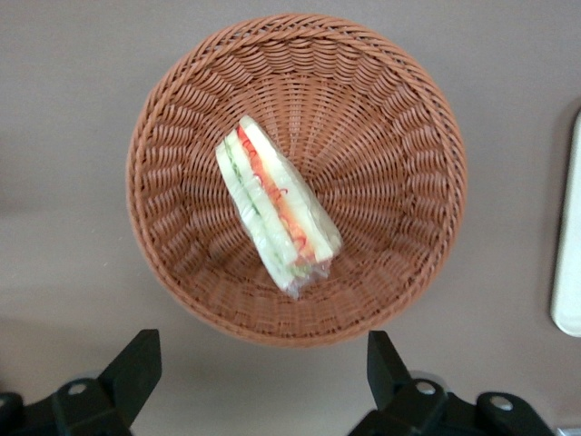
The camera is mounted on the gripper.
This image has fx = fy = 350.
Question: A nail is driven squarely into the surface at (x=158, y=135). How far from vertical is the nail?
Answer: roughly 62°

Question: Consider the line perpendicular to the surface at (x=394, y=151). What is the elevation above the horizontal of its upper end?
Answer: roughly 86°

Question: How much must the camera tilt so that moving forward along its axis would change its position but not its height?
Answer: roughly 74°

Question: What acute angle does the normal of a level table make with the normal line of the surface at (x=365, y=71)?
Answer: roughly 66°

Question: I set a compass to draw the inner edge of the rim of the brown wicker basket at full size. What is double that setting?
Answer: roughly 27.3 cm

